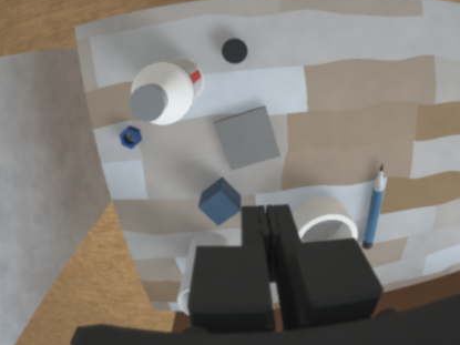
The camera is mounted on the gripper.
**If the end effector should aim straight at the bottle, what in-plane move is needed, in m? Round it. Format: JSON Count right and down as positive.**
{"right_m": -0.07, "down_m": -0.02}

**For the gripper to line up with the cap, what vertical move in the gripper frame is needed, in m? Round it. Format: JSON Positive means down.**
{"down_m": -0.06}

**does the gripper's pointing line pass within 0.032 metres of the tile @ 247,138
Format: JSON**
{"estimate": false}

